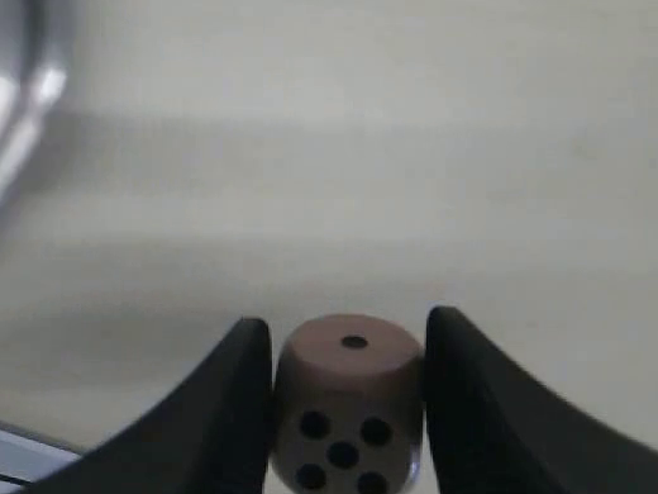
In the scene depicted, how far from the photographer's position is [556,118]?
28.3 cm

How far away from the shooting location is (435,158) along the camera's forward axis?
0.880 feet

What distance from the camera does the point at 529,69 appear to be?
276 mm

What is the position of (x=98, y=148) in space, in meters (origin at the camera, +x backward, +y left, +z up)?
(-0.228, 0.085, 0.036)

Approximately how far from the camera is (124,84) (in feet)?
0.746

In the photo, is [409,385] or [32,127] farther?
[32,127]

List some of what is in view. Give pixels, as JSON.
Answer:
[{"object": "beige die", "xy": [347, 409]}]

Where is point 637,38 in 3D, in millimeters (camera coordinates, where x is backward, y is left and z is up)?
(-290, -144, 97)

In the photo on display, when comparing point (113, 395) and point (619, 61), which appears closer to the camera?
point (113, 395)

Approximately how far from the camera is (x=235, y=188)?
24.4 centimetres

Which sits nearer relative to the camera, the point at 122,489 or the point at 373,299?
the point at 122,489

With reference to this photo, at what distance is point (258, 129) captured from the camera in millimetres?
244

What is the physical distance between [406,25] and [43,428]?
211mm

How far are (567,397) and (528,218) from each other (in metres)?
0.090

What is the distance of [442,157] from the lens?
0.269m

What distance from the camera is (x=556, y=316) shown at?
298mm

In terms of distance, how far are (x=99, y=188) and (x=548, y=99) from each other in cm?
19.6

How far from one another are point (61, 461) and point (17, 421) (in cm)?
2.2
